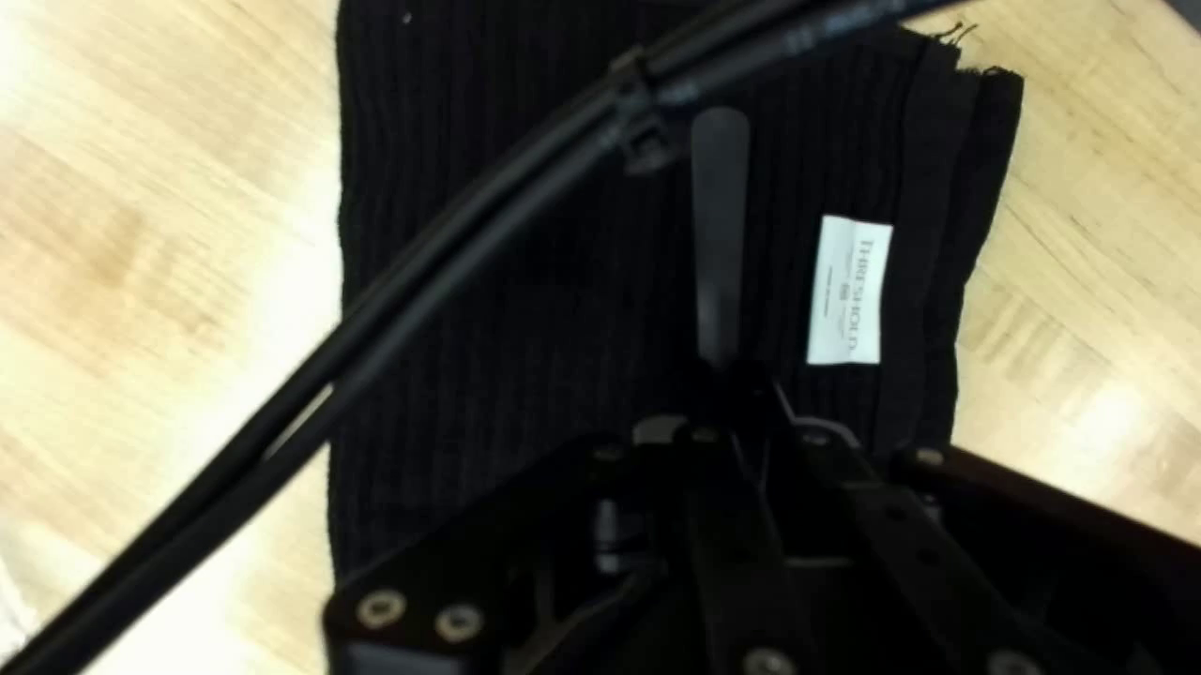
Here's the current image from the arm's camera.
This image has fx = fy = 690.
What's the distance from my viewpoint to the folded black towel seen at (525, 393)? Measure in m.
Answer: 0.185 meters.
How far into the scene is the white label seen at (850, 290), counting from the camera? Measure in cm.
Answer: 18.8 centimeters.
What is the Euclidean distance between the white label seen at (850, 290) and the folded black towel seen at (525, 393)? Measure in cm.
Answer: 9.3 centimeters.
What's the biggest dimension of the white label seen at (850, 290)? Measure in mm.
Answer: 39 millimeters.
